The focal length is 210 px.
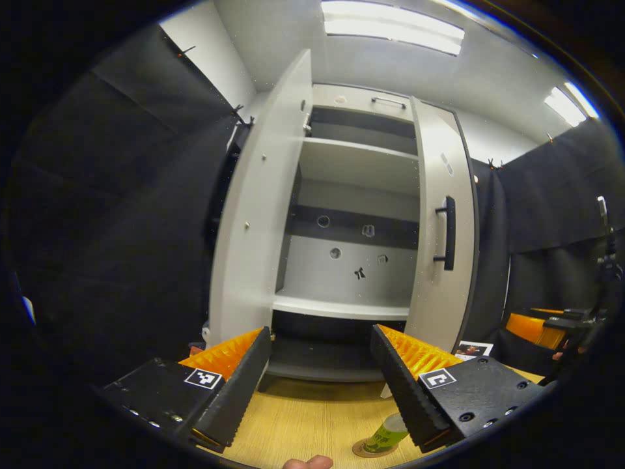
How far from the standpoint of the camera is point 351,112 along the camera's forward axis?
20.31 inches

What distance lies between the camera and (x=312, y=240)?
688 millimetres

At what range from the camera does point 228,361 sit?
0.303 feet

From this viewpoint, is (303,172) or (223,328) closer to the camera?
(223,328)

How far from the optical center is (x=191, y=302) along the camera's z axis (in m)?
0.905

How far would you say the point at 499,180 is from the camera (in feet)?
2.998

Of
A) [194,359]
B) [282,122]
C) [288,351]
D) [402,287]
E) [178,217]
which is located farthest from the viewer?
[178,217]

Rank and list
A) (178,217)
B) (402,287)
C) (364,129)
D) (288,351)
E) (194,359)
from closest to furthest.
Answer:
(194,359)
(288,351)
(364,129)
(402,287)
(178,217)

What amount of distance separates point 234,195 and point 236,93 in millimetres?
2394

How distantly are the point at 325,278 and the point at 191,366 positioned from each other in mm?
622

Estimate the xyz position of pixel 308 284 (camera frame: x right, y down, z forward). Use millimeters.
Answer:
(-14, 187, 681)

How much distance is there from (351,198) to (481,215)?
828mm

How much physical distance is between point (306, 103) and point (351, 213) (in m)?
0.420

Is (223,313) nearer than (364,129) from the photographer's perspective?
Yes

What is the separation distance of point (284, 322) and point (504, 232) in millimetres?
1286

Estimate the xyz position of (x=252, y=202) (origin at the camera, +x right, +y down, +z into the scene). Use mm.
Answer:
(-64, -38, 216)

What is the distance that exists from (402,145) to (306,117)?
376mm

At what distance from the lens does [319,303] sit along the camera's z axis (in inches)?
18.34

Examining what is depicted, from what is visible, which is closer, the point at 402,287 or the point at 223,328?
the point at 223,328

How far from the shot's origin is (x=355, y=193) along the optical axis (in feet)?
2.300

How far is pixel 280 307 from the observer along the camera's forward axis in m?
0.402

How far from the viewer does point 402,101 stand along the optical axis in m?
0.517

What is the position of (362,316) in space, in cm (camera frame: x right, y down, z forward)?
(10.0, 19.2, 39.8)
